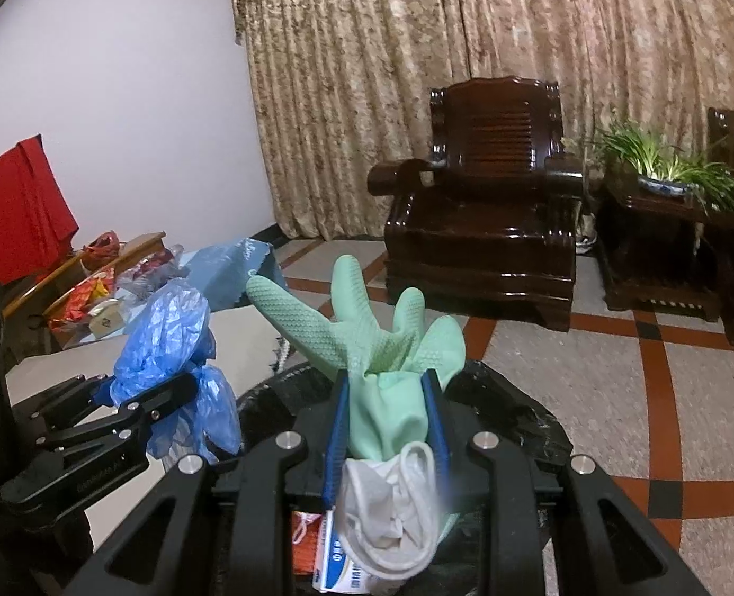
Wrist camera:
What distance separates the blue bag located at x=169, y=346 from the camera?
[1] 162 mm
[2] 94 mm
1

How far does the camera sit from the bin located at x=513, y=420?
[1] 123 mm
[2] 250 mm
2

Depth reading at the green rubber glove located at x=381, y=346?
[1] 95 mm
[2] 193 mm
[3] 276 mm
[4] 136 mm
4

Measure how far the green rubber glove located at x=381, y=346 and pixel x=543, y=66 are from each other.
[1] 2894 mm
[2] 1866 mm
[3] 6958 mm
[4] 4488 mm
2

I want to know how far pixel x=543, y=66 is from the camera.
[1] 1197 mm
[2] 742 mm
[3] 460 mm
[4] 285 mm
1

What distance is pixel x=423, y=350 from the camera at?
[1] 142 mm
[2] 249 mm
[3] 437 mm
1

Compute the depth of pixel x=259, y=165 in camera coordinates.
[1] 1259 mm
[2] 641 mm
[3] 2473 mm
3

